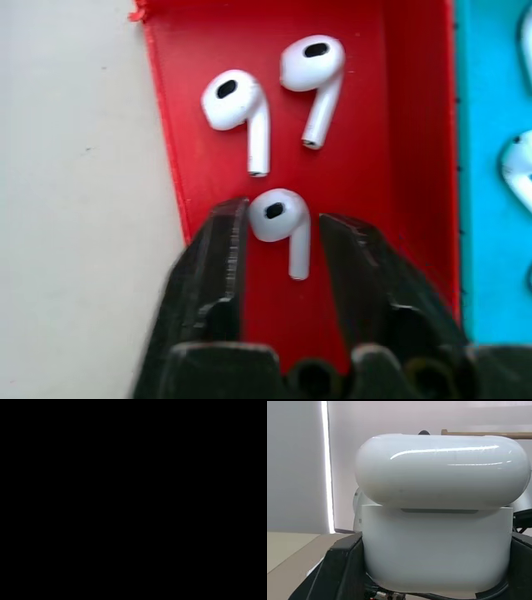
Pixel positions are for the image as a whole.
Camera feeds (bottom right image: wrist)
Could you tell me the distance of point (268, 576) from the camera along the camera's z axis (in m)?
0.488

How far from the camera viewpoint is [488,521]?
8.4cm

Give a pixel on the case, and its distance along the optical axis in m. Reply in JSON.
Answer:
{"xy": [438, 526], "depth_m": 0.085}

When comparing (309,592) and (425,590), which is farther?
(425,590)

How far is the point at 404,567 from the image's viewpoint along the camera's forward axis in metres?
0.087

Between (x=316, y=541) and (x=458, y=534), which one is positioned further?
(x=316, y=541)

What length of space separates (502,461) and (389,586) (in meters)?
0.053

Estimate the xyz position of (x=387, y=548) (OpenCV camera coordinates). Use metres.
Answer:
(-0.004, 0.016, 0.087)

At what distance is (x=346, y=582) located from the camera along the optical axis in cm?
6.9

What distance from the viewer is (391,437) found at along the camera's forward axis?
79 millimetres

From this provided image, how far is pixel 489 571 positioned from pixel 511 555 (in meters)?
0.012

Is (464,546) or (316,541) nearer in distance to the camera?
(464,546)

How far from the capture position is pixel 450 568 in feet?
0.280

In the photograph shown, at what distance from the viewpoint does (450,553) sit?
8.5cm

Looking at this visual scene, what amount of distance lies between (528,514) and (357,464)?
303 mm

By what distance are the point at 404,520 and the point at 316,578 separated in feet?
0.105

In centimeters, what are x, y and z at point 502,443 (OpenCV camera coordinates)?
(2.8, -1.6, 7.6)

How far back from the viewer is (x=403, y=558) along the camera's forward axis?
0.284 ft
